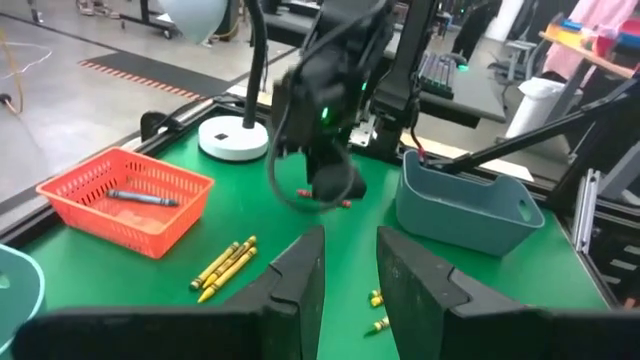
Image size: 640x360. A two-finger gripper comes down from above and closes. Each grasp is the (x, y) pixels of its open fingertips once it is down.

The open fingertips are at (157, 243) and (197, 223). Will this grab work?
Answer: No

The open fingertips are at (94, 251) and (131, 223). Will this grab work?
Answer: Yes

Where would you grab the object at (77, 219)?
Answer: [[169, 214], [206, 232]]

